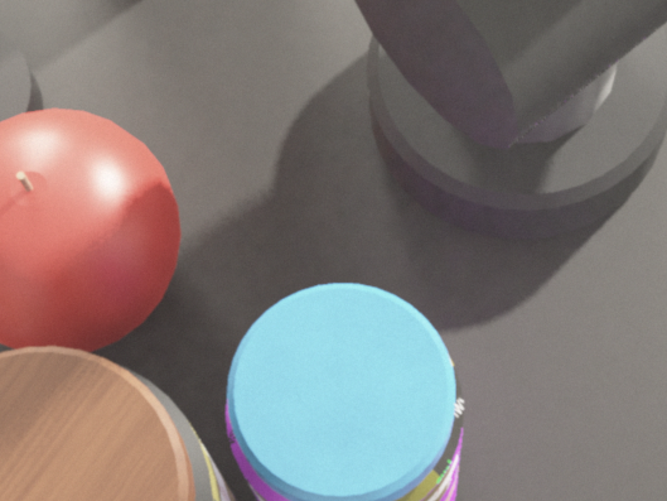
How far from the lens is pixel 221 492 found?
0.388 m

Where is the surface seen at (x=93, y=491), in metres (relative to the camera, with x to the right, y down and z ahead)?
(-0.057, 0.057, 0.345)

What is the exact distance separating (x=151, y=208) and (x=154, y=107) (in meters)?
0.088

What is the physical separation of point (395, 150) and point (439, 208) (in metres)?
0.027

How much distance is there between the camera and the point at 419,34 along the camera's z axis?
1.431 feet

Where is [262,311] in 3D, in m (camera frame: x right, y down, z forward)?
(-0.025, 0.021, 0.518)

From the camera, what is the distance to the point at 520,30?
1.313 ft

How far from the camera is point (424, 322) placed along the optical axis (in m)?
0.384

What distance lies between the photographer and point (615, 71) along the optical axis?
1.653ft

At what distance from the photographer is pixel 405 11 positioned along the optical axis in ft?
1.422

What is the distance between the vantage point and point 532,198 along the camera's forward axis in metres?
0.491

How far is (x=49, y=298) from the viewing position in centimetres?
45.7
